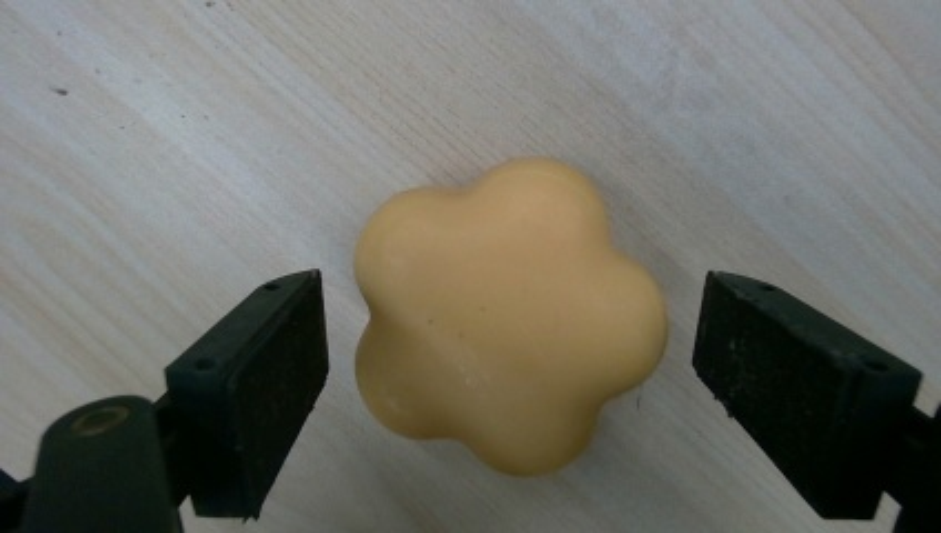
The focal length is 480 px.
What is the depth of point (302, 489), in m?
0.138
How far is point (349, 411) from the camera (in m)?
0.133
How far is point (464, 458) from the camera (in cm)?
13.3
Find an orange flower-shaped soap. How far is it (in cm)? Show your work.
Position in the image: (513, 334)
Edge pixels: (465, 188), (548, 472)
Apparent size = √((548 − 465)² + (472 − 188)²) = 296 px
True size ≈ 6.0 cm
Distance = focal length × true size ÷ apparent size = 480 × 6.0 ÷ 296 = 9.7 cm
